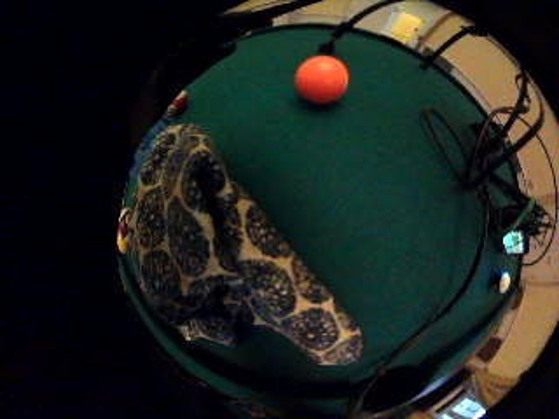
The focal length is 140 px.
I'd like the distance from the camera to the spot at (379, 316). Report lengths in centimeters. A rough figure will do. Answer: 12 cm
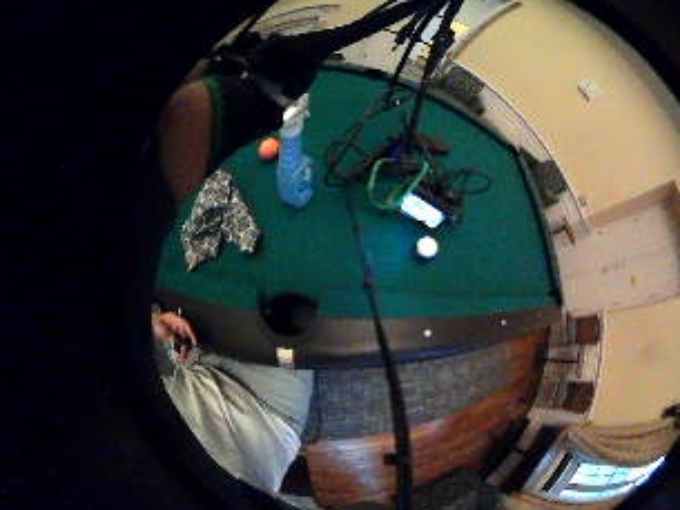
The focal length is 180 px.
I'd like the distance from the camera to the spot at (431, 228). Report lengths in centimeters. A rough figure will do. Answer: 43 cm
